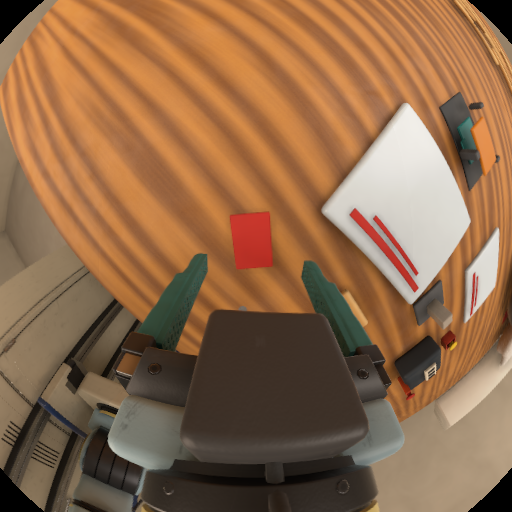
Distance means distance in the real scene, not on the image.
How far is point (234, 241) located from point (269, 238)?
0.04 metres

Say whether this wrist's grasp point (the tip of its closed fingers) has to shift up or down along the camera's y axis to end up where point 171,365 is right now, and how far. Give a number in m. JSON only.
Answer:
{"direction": "down", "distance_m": 0.026}

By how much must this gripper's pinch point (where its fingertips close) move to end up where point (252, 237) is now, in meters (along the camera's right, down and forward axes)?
(-0.003, -0.027, 0.033)

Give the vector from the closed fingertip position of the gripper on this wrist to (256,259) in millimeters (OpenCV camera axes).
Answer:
(1, -5, 43)

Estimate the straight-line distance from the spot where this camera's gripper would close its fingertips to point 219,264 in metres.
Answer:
0.06

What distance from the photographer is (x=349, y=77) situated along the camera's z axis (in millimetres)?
135

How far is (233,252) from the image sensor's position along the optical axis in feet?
0.69

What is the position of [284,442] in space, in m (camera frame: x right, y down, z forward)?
(0.004, 0.027, 0.020)

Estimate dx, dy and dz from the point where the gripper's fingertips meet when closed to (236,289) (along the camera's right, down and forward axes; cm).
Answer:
(-2.2, 3.0, 6.1)

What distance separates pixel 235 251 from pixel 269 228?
0.04m

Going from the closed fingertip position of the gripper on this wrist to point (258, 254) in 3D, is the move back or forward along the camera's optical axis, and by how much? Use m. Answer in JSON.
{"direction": "forward", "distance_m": 0.041}

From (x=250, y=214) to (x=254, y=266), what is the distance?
56mm

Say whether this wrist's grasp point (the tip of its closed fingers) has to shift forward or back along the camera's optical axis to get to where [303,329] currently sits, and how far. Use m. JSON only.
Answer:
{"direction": "back", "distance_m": 0.125}

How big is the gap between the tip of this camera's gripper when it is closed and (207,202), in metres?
0.08

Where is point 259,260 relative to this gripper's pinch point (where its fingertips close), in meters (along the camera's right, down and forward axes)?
(0.004, -0.004, 0.043)

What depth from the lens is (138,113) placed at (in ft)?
0.48

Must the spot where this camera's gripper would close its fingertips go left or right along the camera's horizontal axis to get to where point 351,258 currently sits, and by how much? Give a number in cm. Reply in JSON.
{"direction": "right", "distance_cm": 11.2}

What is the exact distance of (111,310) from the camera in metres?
0.43

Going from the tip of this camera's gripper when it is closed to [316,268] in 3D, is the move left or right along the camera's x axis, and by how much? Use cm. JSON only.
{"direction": "right", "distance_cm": 4.8}

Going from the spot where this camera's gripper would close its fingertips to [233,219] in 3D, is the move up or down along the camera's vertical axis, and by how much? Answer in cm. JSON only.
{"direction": "up", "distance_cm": 4.4}
